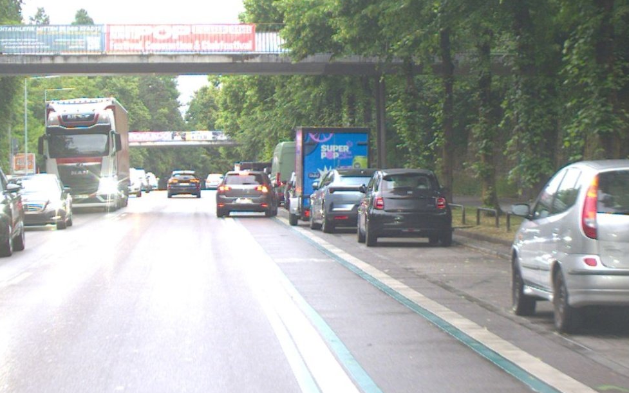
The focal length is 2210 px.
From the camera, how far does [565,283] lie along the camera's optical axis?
2078 centimetres

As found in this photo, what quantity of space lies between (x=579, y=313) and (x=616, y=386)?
14.8 ft

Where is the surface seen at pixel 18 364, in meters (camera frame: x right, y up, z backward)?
(-2.31, -1.31, -17.20)

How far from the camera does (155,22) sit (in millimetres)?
73999

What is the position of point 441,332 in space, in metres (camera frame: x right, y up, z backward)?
(1.18, -1.25, -20.52)

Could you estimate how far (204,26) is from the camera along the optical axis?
2915 inches

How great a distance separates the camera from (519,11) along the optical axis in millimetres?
43802

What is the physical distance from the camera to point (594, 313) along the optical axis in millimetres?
20028

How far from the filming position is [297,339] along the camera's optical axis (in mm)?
19554

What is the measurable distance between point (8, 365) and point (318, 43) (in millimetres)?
52327

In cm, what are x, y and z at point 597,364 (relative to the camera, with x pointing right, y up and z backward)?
(225, -132, -1761)

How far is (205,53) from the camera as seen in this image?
74.0 m

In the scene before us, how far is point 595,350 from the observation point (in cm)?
1915

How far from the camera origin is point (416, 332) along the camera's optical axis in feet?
69.1
